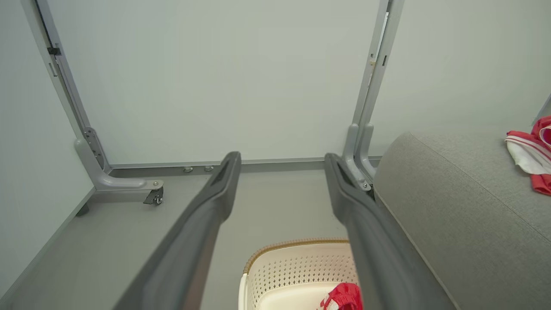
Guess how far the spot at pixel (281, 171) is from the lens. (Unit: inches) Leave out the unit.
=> 36.4
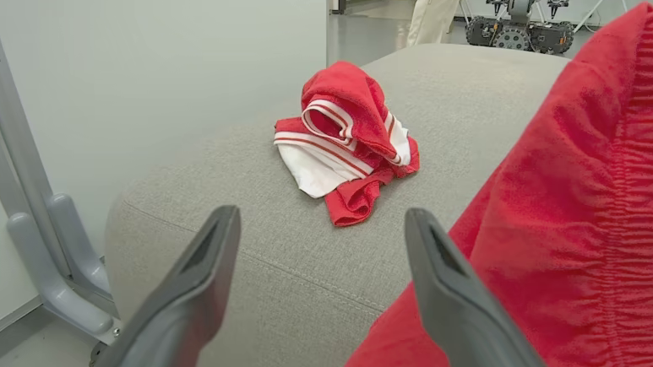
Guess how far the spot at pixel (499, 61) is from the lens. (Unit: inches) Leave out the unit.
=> 36.6
